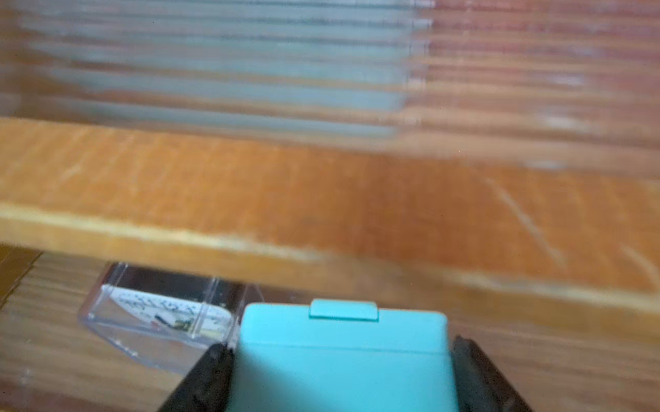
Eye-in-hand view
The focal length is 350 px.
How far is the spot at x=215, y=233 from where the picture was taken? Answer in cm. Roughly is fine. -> Around 5 cm.
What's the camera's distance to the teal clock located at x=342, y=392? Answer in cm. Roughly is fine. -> Estimated at 9 cm.
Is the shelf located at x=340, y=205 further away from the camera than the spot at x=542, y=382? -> nope
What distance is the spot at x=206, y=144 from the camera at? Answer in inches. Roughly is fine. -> 2 in, roughly.
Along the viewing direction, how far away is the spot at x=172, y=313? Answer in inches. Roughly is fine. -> Somewhere near 6 in.
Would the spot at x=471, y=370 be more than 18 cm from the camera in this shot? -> nope
